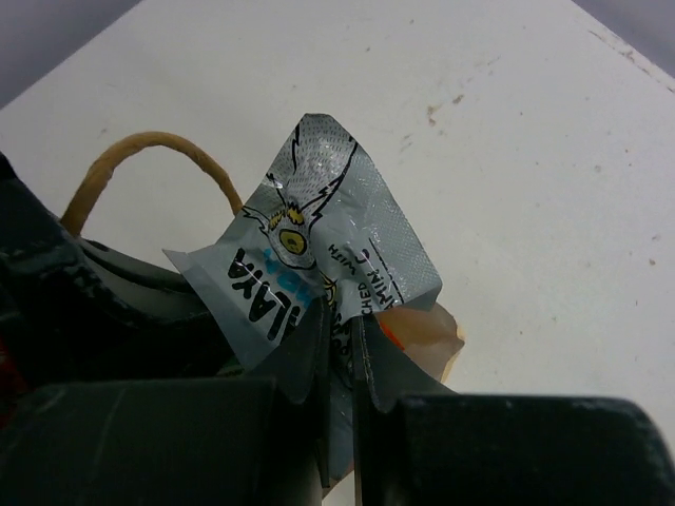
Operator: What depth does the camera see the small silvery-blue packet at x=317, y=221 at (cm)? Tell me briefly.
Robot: Roughly 12.8 cm.
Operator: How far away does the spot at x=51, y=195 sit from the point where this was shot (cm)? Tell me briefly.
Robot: The depth is 36.6 cm.
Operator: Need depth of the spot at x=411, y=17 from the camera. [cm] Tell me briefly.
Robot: Looks like 44.8 cm.
